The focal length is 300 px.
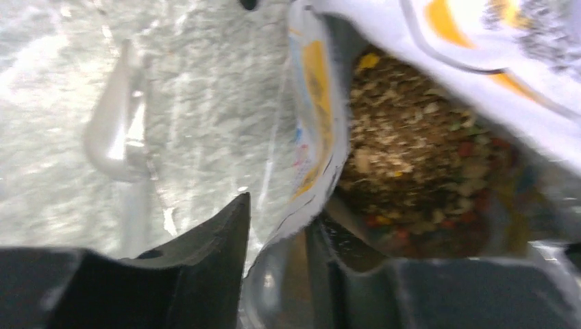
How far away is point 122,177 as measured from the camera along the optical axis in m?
0.293

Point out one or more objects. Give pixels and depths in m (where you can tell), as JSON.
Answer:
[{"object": "table", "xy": [205, 82], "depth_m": 0.296}, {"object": "pet food", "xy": [411, 157]}, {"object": "bag", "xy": [312, 89]}]

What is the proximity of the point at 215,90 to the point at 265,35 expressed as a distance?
0.077 m

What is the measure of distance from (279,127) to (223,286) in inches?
9.96

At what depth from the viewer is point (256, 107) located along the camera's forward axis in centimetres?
31.7

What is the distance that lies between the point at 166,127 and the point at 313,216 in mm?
230

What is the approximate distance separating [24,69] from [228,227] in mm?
272

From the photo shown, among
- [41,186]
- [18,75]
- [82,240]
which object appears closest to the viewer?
[18,75]

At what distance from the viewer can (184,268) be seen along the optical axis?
6.0 centimetres

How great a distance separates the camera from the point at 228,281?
0.323 ft

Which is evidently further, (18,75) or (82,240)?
(82,240)

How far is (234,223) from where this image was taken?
10.6cm

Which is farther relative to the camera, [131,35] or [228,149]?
[228,149]

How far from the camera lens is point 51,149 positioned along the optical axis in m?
0.268

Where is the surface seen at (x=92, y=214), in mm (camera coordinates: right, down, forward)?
(-197, 48, 293)

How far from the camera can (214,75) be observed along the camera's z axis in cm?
29.6

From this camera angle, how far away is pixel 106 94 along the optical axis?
271 mm

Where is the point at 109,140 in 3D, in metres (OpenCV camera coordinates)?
(-0.173, -0.024, 0.281)
